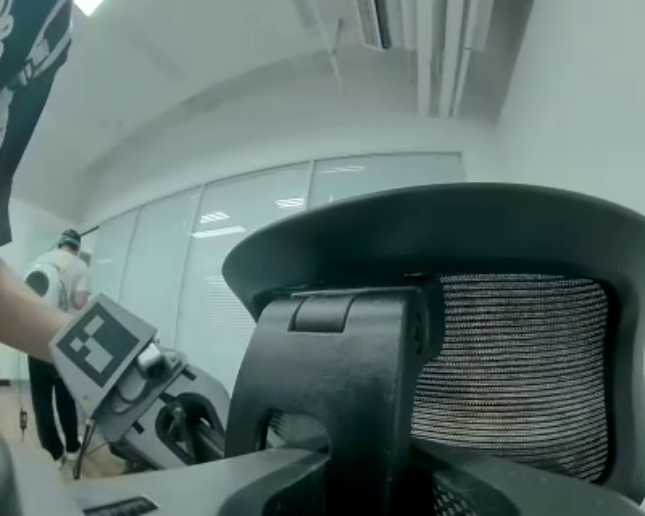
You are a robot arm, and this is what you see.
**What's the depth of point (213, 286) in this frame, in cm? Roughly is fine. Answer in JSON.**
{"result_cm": 184}

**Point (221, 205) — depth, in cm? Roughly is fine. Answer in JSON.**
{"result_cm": 207}

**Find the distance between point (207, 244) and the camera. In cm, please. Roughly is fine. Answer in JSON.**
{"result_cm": 200}

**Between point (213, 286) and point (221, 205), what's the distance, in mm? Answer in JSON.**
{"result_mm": 677}

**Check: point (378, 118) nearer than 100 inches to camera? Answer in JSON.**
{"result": true}

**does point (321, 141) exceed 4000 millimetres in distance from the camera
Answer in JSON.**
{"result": false}

